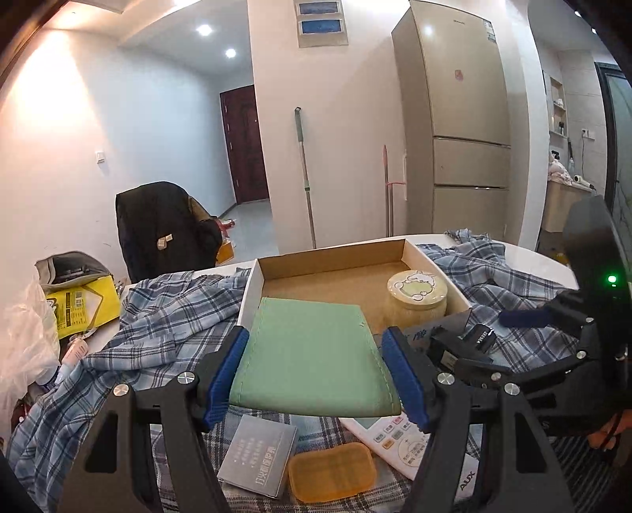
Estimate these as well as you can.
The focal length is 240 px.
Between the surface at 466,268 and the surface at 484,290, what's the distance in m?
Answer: 0.06 metres
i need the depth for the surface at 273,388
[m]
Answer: 0.09 metres
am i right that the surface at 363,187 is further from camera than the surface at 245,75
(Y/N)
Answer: N
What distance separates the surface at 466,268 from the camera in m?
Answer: 0.33 metres
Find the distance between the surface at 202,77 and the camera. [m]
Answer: 2.59 metres
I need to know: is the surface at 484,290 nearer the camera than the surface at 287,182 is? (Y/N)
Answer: Y
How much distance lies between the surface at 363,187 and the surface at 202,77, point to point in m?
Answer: 3.32 metres
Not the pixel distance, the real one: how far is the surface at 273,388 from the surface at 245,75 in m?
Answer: 4.66 metres
